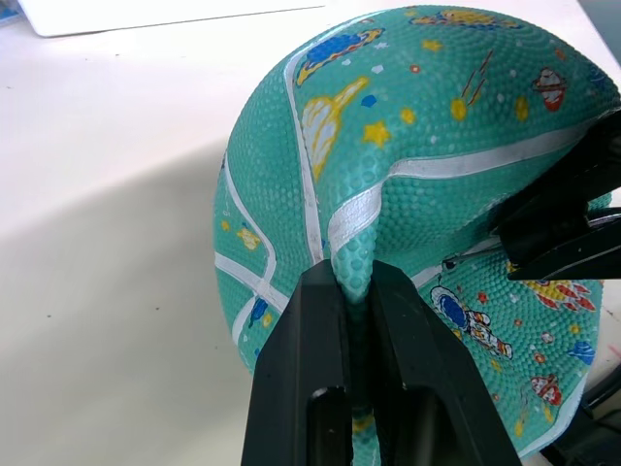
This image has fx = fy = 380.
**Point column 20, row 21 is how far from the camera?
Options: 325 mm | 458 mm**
325 mm

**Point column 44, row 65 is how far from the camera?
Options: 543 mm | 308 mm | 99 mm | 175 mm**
308 mm

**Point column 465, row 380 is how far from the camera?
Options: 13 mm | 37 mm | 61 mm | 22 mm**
61 mm

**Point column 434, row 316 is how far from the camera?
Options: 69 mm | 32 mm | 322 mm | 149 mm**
69 mm

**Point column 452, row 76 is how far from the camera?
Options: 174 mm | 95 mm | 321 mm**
95 mm

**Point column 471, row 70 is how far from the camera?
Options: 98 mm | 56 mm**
98 mm

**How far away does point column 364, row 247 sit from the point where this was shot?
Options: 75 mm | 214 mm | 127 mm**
75 mm

